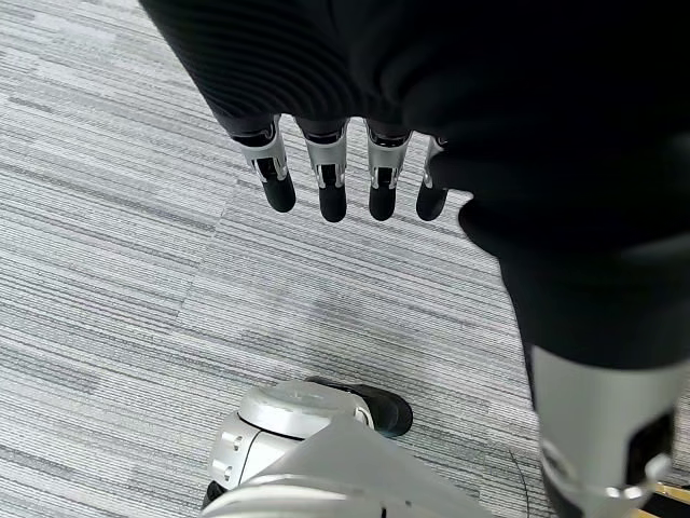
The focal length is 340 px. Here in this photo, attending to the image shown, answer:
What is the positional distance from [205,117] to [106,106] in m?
0.177

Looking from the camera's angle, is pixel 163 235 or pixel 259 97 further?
pixel 163 235

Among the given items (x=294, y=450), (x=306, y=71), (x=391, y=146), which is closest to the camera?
(x=306, y=71)

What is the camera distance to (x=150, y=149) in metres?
0.610

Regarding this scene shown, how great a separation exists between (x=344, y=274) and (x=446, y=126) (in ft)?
1.719

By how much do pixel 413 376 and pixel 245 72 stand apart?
0.527 metres

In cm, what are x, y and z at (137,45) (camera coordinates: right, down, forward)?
(-42.9, -46.4, 67.4)

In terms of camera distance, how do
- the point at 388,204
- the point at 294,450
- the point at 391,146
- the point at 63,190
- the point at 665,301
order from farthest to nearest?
the point at 63,190, the point at 294,450, the point at 388,204, the point at 391,146, the point at 665,301

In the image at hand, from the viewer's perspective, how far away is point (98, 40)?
0.666 meters

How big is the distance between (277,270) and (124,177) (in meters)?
0.313

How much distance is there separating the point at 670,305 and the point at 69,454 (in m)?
0.661

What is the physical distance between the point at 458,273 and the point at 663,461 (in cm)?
55.8

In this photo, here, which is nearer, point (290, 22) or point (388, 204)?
point (290, 22)

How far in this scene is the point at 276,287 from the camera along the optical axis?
0.564m

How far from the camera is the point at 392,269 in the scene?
0.598m

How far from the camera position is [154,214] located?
1.891 feet

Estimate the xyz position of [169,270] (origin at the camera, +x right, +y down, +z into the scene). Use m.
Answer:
(-0.298, -0.013, 0.553)

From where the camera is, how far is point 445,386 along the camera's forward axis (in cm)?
54.9

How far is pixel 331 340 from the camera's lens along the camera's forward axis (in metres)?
0.548

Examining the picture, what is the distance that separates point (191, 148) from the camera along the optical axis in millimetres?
621

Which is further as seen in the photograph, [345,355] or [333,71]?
[345,355]

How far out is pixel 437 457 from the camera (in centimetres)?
51.8

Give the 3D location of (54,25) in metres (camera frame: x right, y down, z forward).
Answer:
(-0.598, -0.508, 0.666)
